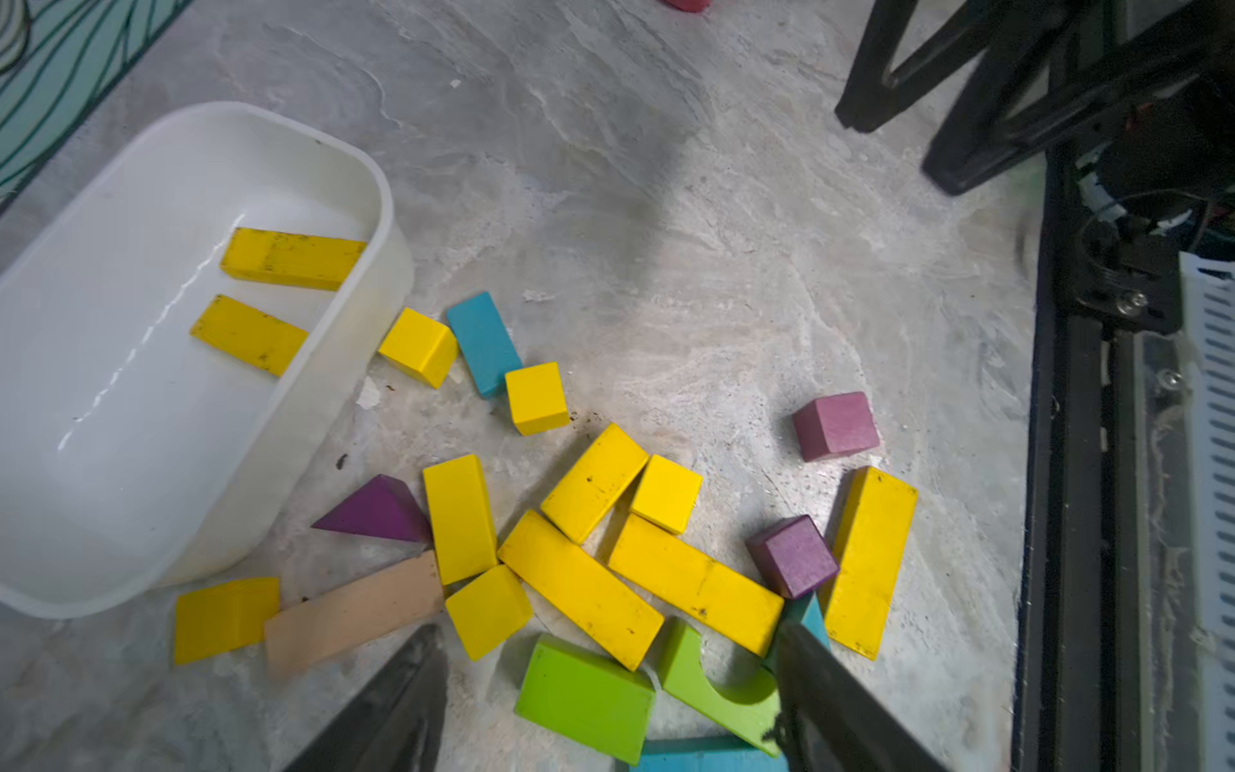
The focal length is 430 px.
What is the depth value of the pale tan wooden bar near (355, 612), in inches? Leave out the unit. 8.7
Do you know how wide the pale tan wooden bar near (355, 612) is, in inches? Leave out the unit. 1.2
